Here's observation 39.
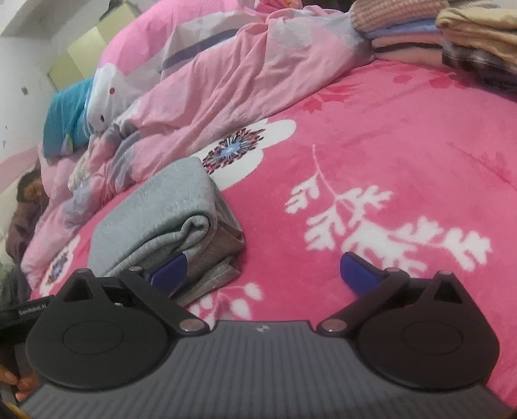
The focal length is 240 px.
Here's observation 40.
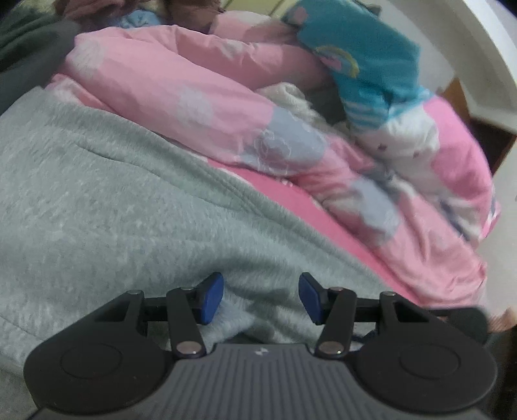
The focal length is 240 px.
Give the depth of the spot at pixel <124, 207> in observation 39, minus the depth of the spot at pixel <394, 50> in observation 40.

-10.5 centimeters

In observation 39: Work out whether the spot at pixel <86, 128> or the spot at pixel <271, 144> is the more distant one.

the spot at pixel <86, 128>

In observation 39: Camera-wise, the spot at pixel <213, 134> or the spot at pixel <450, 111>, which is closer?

the spot at pixel <450, 111>

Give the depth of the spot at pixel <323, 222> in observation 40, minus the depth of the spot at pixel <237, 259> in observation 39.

20.2 centimeters

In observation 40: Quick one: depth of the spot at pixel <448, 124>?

approx. 49.9 centimeters

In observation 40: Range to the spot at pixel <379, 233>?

approx. 44.9 centimeters

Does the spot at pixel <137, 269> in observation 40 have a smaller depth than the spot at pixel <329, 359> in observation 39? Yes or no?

no

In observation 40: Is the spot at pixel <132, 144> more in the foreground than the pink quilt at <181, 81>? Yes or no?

yes

